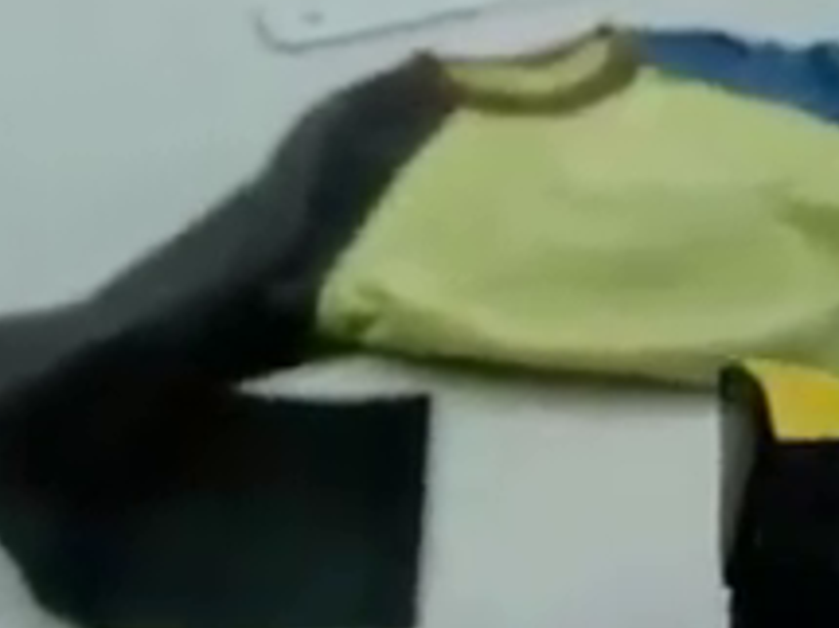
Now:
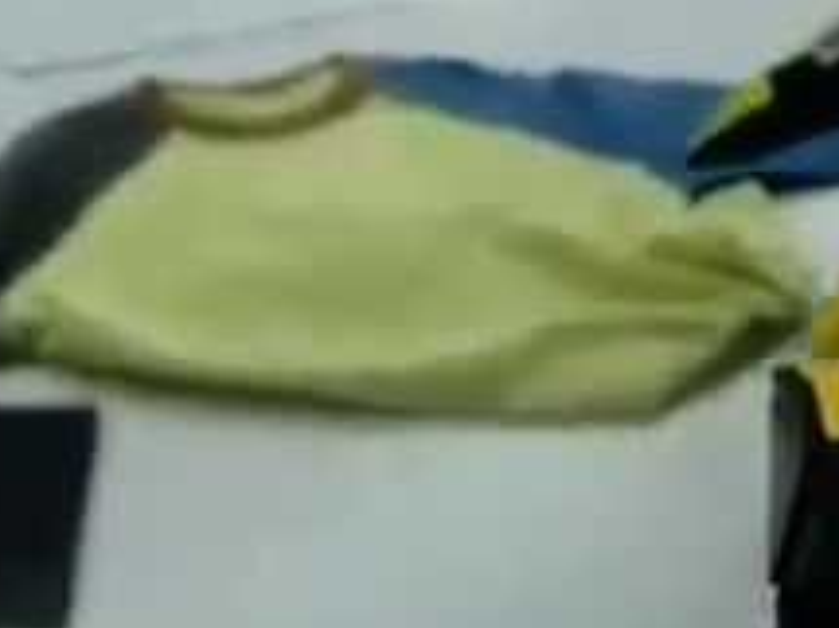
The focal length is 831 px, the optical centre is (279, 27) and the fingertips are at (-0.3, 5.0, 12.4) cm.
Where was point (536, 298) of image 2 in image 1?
[824, 275]
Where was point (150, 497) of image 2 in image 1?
[491, 488]
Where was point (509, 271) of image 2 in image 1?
[796, 247]
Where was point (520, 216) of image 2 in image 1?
[799, 192]
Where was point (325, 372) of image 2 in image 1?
[655, 353]
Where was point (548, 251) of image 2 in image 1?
[826, 227]
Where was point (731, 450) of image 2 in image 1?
out of view
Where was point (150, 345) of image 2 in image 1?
[480, 331]
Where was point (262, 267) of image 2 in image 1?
[575, 247]
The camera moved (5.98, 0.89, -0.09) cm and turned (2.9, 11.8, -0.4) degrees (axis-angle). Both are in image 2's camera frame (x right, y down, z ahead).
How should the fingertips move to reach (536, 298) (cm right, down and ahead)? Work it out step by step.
In image 1: (824, 275)
Lens distortion: too large to triangulate
Depth ≈ 30.9 cm
Right of the camera ≈ 10.3 cm
Down from the camera ≈ 10.9 cm
Offset = (right, down, depth) - fingertips = (10.3, 10.9, 30.9) - (-0.3, 5.0, 12.4) = (10.6, 5.9, 18.5) cm
If I closed now, would that point be between the fingertips? no
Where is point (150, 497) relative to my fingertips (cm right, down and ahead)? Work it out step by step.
In image 1: (491, 488)
Lens distortion: too large to triangulate
Depth ≈ 23.2 cm
Right of the camera ≈ -4.1 cm
Down from the camera ≈ 15.0 cm
Offset = (right, down, depth) - fingertips = (-4.1, 15.0, 23.2) - (-0.3, 5.0, 12.4) = (-3.8, 10.0, 10.8) cm
If I closed now, would that point be between the fingertips? no
